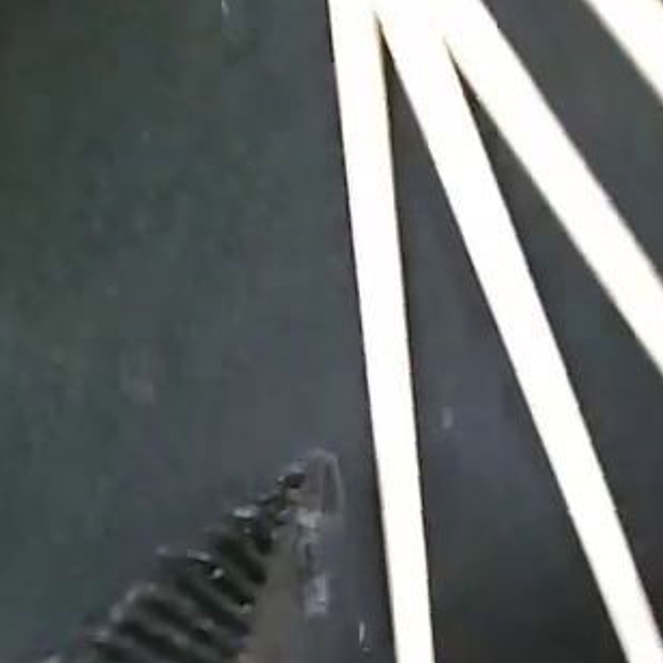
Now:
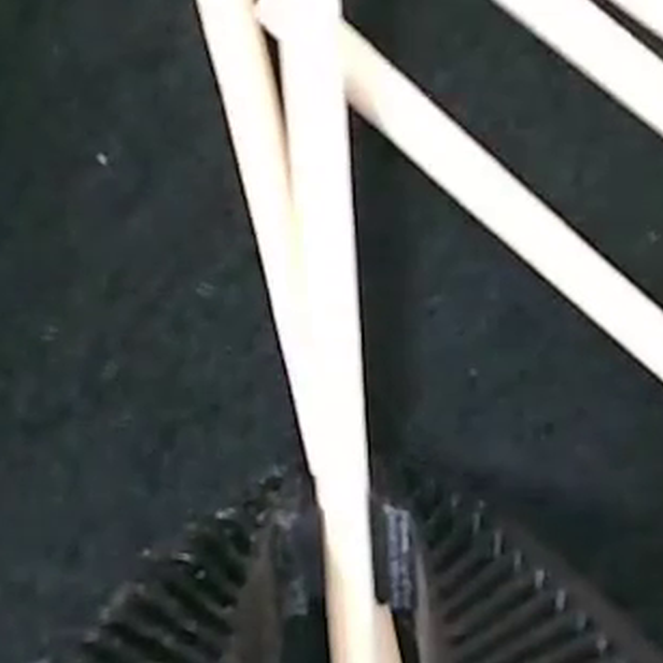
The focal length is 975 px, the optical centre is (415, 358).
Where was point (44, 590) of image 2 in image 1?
[70, 371]
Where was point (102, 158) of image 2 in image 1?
[219, 6]
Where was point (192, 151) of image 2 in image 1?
[299, 21]
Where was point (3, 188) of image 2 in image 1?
[125, 10]
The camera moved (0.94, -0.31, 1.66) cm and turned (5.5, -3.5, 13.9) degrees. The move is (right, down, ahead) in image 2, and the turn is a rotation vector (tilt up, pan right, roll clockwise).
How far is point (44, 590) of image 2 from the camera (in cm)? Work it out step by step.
Same point in image 1: (70, 371)
Lens distortion: small
Corrected for the turn = (70, 371) rotated by (-5.5, 3.5, -13.9) degrees = (156, 538)
Shift in x = 156 - 44 = 112 px
Pixels from centre = 156 - 415 = -259 px
Depth = (focal length * move right - pixels from centre * move ahead) / shift = (975 * 0.94 - (-259) * 1.66) / 112 = (916.5 - (-429.94)) / 112 = 1346.44 / 112 = 12.0 cm
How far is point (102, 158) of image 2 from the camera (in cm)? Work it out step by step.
Same point in image 1: (219, 6)
Lens distortion: small
Corrected for the turn = (219, 6) rotated by (-5.5, 3.5, -13.9) degrees = (220, 159)
Shift in x = 220 - 102 = 118 px
Pixels from centre = 220 - 415 = -195 px
Depth = (focal length * move right - pixels from centre * move ahead) / shift = (975 * 0.94 - (-195) * 1.66) / 118 = (916.5 - (-323.7)) / 118 = 1240.2 / 118 = 10.5 cm
